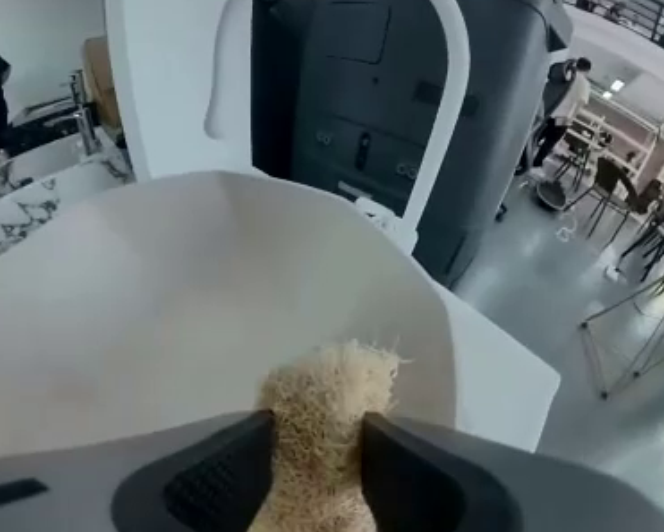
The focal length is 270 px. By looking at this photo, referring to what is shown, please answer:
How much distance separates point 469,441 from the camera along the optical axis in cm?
6.5

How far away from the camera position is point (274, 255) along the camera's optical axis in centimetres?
24.7

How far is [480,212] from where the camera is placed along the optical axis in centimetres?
57.2

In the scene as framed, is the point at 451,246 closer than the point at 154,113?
No

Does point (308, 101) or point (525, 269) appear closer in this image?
point (308, 101)

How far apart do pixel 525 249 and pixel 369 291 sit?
199.9cm

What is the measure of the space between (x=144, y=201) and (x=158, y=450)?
0.21 meters

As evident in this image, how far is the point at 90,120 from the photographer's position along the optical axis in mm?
608

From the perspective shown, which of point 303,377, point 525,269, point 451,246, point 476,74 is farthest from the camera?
point 525,269

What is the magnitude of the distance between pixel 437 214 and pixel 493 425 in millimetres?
447

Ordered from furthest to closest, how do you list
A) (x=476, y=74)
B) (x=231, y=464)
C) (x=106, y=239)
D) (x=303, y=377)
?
(x=476, y=74) → (x=106, y=239) → (x=303, y=377) → (x=231, y=464)

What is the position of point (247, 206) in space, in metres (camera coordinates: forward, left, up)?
(0.238, 0.076, 0.054)

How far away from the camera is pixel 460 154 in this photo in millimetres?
487

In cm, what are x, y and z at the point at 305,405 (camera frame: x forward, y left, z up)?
(9.5, 1.0, -5.3)

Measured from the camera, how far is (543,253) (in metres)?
1.69

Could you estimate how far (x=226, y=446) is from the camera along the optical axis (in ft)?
0.21

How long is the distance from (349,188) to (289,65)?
0.37 m

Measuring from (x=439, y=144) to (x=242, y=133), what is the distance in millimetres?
503

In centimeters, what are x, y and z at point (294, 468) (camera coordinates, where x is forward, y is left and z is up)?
(9.0, 1.4, -8.0)

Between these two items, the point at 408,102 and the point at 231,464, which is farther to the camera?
the point at 408,102

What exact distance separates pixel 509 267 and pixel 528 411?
159.4cm

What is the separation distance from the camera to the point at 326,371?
10.1 centimetres

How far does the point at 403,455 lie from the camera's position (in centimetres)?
6.8
